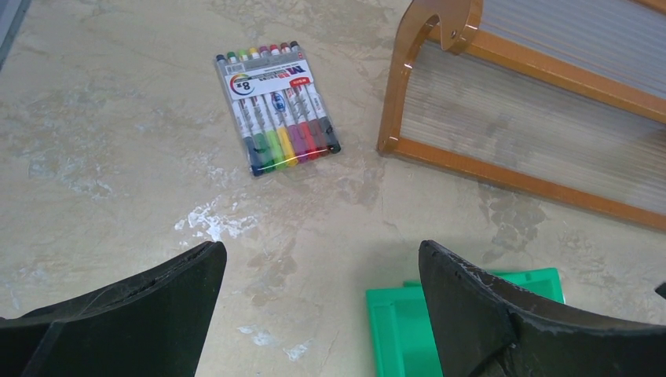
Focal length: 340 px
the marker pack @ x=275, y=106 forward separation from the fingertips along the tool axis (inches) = 9
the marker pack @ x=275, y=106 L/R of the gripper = left
